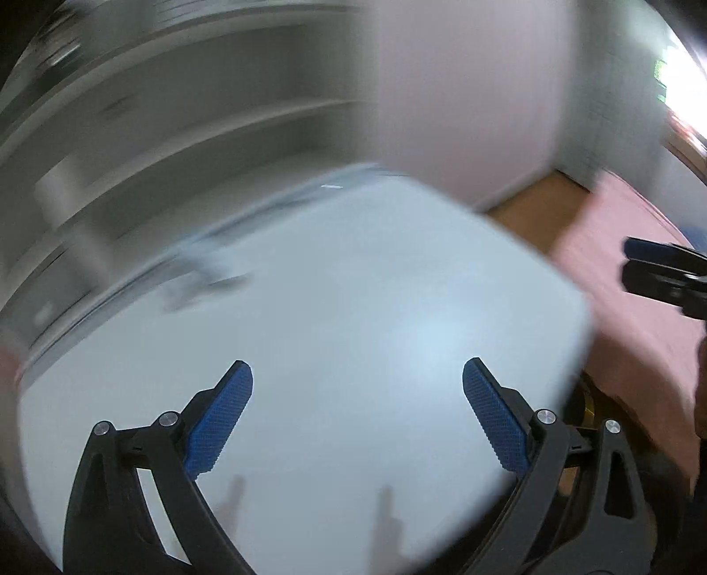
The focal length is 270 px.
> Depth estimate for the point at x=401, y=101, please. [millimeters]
approx. 638 millimeters
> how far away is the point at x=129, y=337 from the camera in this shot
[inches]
approx. 8.8 inches
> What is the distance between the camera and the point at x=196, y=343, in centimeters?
approx. 22.4 centimeters
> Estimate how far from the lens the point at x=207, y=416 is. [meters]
approx. 0.068 meters
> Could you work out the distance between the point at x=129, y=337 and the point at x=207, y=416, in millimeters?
approx. 261 millimeters
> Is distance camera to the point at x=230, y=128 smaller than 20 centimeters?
nope
